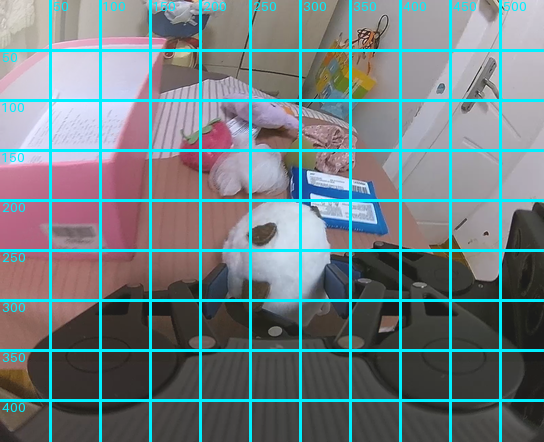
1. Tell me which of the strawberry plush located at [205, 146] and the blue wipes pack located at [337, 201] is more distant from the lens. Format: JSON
{"answer": "blue wipes pack"}
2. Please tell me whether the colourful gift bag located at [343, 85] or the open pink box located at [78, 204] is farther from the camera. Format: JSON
{"answer": "colourful gift bag"}
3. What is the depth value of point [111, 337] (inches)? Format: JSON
{"answer_in": 2.1}
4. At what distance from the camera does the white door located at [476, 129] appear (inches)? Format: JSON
{"answer_in": 27.4}
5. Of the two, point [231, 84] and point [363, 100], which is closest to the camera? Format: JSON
{"answer": "point [231, 84]"}
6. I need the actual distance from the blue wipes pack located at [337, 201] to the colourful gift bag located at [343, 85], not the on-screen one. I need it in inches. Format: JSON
{"answer_in": 24.2}
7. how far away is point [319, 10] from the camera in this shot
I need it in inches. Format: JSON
{"answer_in": 33.6}
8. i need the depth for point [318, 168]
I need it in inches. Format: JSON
{"answer_in": 14.1}
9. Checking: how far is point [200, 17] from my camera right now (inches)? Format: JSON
{"answer_in": 22.7}
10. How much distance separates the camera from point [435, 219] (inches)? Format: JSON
{"answer_in": 45.3}
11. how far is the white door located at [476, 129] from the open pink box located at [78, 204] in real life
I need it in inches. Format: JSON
{"answer_in": 43.2}
